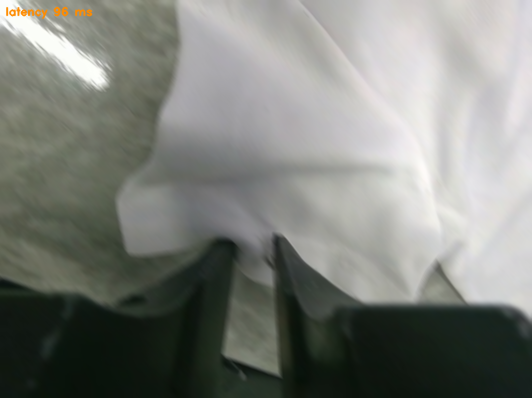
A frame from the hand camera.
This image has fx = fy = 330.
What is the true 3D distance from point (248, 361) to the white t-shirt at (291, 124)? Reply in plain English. Point (248, 361) and the white t-shirt at (291, 124) are 15.1 cm apart.
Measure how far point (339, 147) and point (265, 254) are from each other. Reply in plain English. A straight line from point (339, 147) to point (265, 254) would be 6.2 cm long.
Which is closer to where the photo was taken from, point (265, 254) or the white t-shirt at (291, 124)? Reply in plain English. Of the two, point (265, 254) and the white t-shirt at (291, 124), the one nearest the camera is the white t-shirt at (291, 124).
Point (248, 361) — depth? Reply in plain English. Point (248, 361) appears at a camera distance of 20.2 cm.
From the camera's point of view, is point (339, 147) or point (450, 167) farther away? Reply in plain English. Of point (450, 167) and point (339, 147), the one sitting further away is point (450, 167).
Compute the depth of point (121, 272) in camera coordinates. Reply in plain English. The range from the camera to point (121, 272) is 14.5 cm.
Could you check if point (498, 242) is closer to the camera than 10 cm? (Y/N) N
